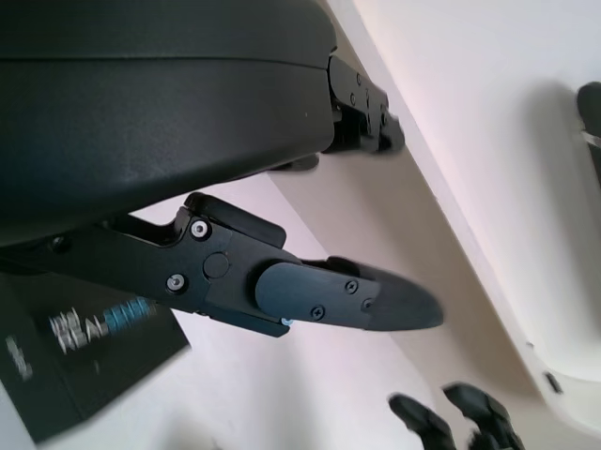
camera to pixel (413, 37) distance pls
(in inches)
18.1 inches
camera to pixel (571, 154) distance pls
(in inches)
19.9 inches
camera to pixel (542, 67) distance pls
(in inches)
18.2 inches
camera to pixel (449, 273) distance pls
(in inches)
22.5 inches
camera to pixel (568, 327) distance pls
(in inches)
24.5 inches
